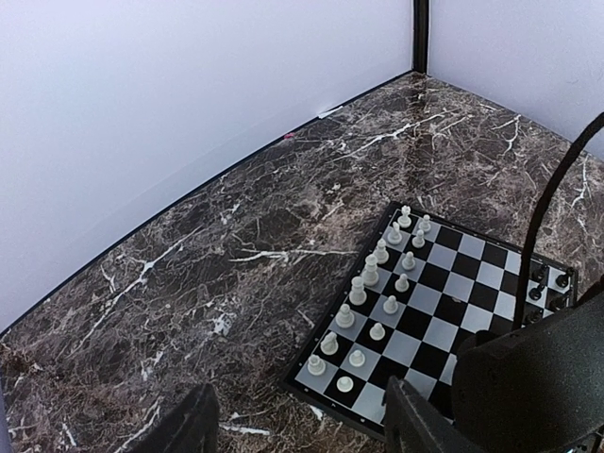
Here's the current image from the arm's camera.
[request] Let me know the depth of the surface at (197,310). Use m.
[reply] The surface at (197,310) sits about 0.389 m away.
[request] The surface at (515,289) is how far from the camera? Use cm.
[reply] Roughly 31.2 cm from the viewpoint.
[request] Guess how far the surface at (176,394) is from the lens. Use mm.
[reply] Close to 319 mm.
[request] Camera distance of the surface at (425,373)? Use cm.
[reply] Roughly 28.0 cm from the viewpoint.
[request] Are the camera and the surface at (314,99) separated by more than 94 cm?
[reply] No.
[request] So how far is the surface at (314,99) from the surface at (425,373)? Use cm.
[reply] Best guess: 55.0 cm.
